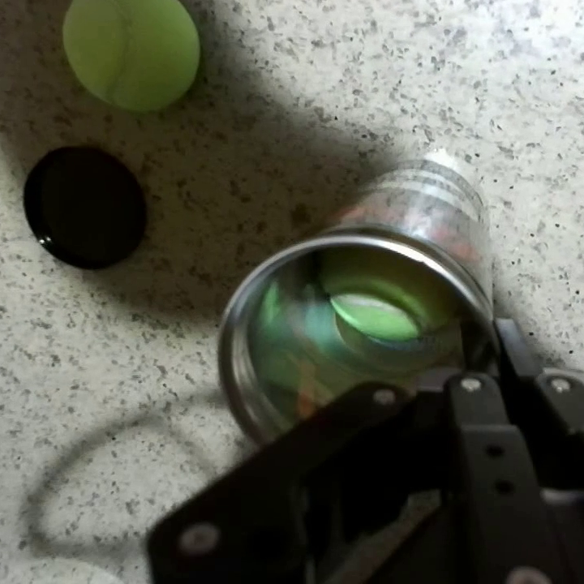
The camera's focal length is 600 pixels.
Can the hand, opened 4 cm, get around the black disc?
Nope
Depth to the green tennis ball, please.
29.6 cm
